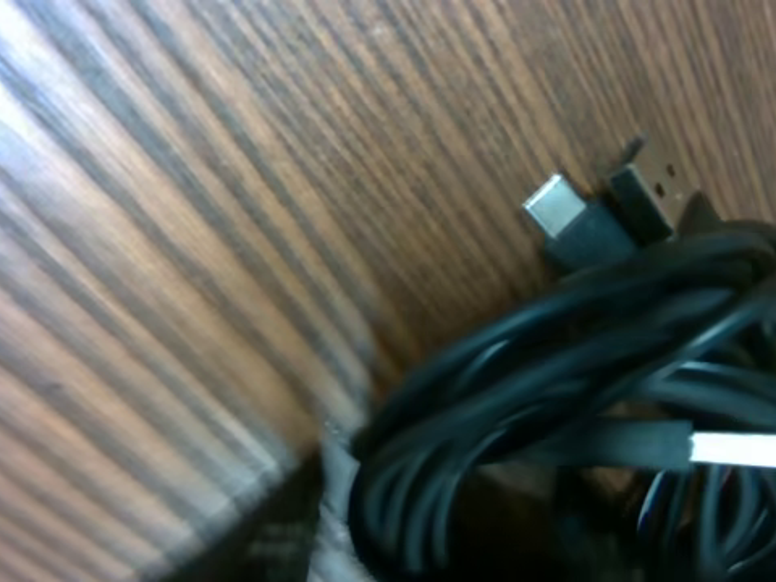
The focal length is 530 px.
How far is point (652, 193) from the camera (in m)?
0.083
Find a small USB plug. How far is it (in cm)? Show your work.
Position in the image: (590, 243)
Edge pixels: (545, 249), (605, 205)
Span in pixels = √((605 - 545)² + (249 - 205)²) = 74 px
Actual span ≈ 1.2 cm
Depth = focal length · actual span / span in pixels = 530 · 1.2 / 74 = 8.6 cm
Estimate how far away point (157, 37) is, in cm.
6.7
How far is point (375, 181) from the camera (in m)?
0.080
